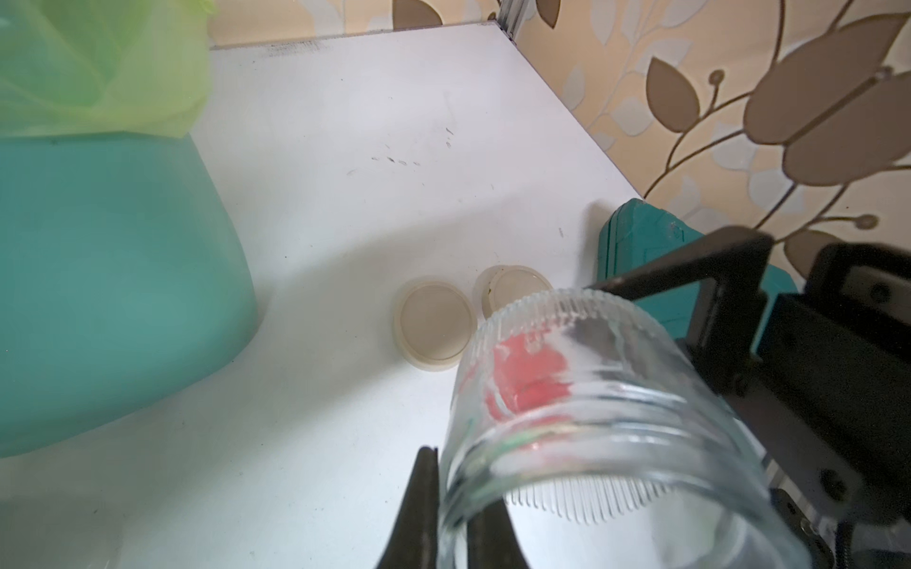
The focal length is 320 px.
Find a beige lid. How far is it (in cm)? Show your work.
Location: (434, 325)
Edge pixels: (411, 363), (453, 285)
Span in the image = √((453 − 411)² + (363 − 285)²) = 89 px
True span ≈ 8.2 cm
Depth = focal length × true span ÷ span in the image = 320 × 8.2 ÷ 89 = 29.5 cm
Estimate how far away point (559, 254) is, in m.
0.386
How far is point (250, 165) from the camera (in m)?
0.328
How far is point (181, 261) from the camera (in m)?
0.148
